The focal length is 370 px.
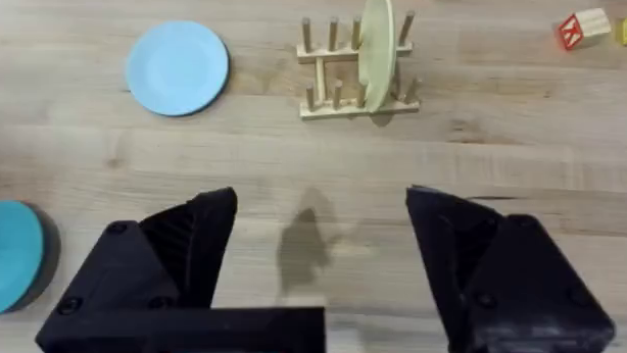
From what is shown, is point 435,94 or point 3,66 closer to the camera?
point 435,94

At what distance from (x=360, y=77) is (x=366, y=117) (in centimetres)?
4.6

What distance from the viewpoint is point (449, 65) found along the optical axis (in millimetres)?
412

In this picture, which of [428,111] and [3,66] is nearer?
[428,111]

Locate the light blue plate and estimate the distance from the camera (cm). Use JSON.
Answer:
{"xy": [179, 65], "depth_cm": 42.2}

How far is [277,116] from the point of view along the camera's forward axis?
410 mm

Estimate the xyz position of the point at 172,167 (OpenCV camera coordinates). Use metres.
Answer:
(-0.152, -0.009, 0.405)

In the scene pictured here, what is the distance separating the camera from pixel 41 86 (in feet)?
1.410

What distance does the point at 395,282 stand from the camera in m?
0.373

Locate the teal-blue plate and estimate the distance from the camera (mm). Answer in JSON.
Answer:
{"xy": [8, 256], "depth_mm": 390}

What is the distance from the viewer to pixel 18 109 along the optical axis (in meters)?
0.426

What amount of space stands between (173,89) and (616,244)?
19.32 inches

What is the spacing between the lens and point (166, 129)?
1.355 ft

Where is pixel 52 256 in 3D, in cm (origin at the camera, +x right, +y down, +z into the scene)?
(-27.1, 8.3, 39.3)

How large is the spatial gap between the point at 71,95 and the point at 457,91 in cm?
43.3

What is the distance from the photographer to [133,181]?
404mm

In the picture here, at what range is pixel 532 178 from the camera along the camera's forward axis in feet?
1.264

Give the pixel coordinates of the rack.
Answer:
[340,78]

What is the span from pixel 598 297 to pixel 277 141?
0.357 metres
